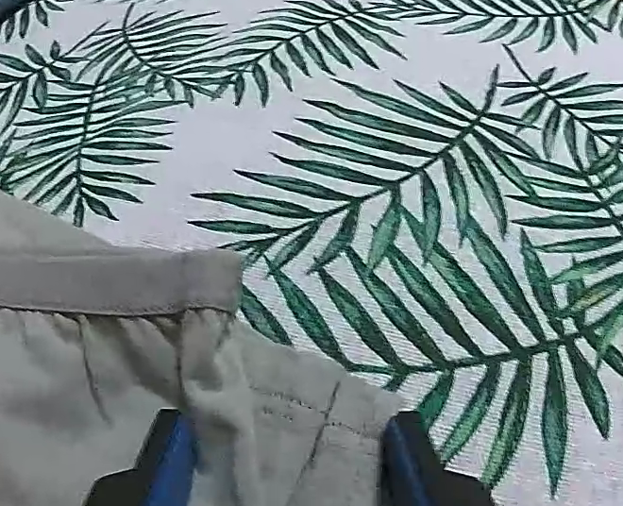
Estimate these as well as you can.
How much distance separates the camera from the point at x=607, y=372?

About 5.8 in.

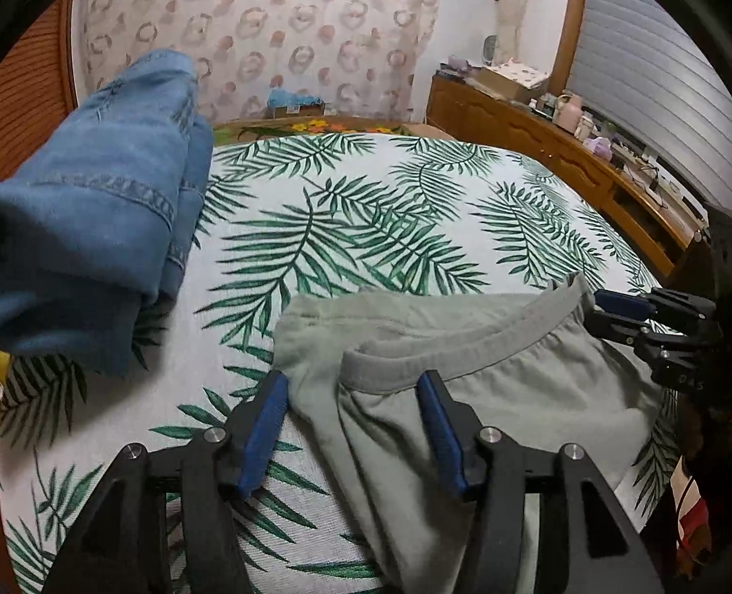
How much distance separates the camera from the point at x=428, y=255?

About 8.3 in.

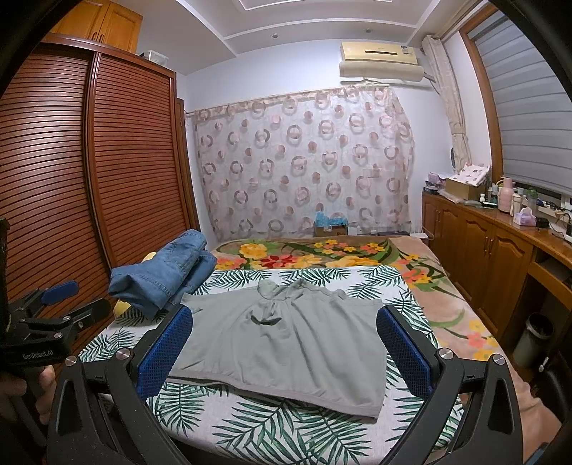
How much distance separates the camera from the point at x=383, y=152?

About 80.3 in.

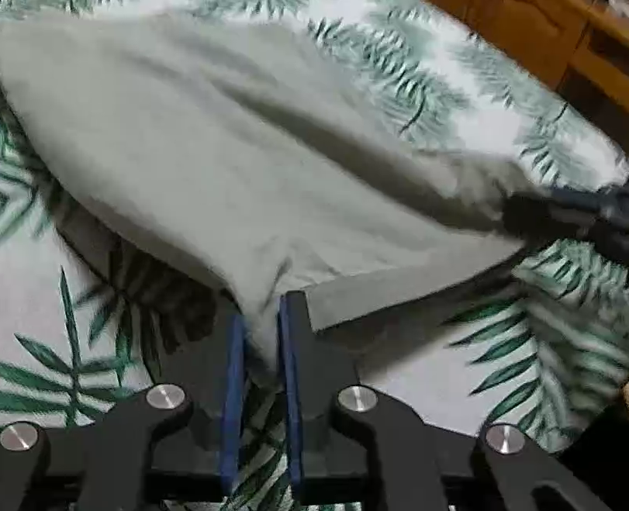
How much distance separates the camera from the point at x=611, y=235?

About 6.0 in.

